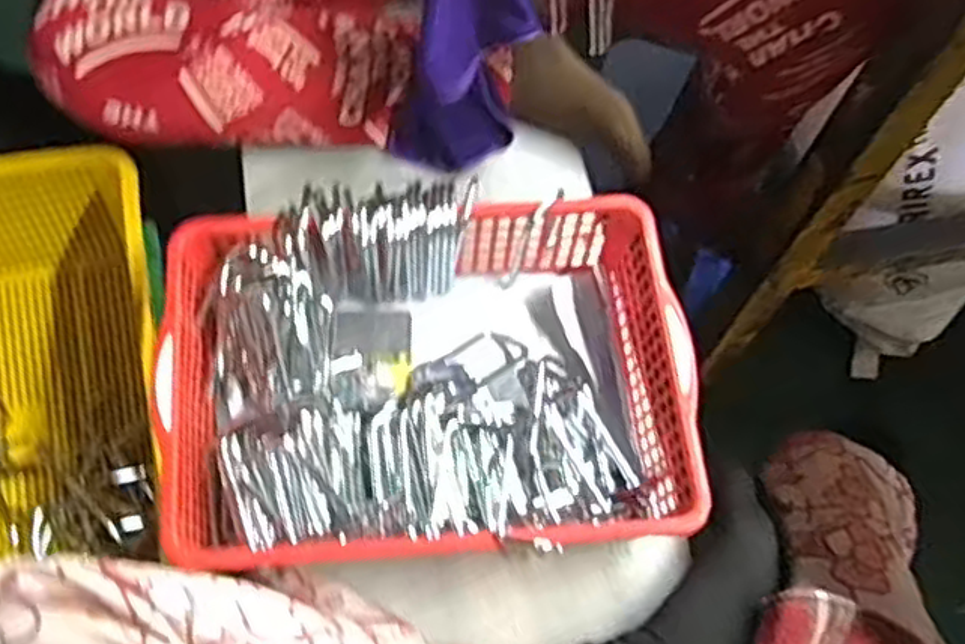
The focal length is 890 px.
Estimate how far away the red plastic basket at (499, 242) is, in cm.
67.0
